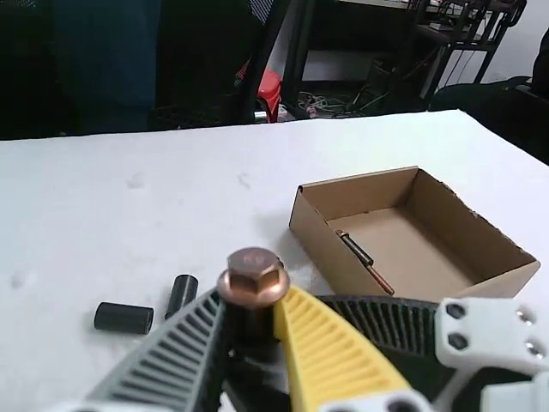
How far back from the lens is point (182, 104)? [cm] 70.3 cm
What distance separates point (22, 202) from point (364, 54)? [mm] 2710 mm
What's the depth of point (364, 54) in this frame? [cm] 269.9 cm
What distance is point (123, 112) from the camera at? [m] 0.491 m
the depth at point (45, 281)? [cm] 28.8 cm
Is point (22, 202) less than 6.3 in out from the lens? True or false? false
